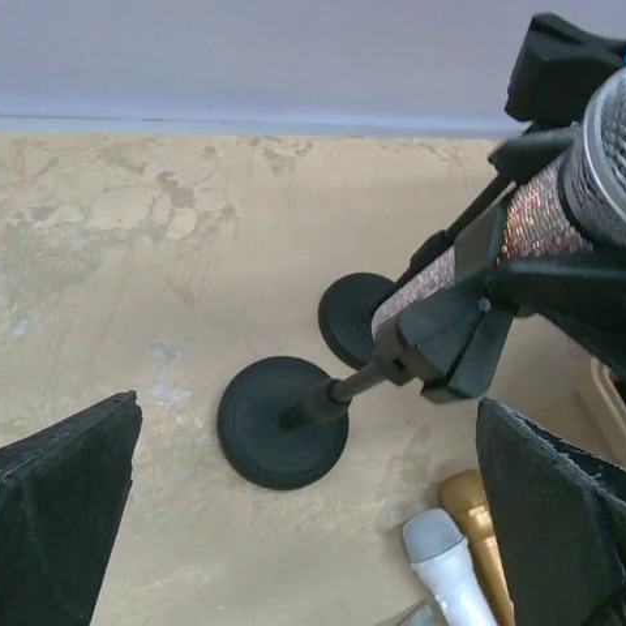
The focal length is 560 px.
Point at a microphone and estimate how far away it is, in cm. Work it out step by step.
Pixel: (434, 541)
Endpoints: (422, 582), (471, 564)
Apparent size = √((471 − 422)² + (582 − 564)²) = 52 px
Real size ≈ 4.1 cm
Depth = focal length × real size ÷ apparent size = 560 × 4.1 ÷ 52 = 44.2 cm
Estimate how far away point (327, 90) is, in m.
0.66
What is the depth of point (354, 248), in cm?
60.8
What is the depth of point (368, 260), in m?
0.61
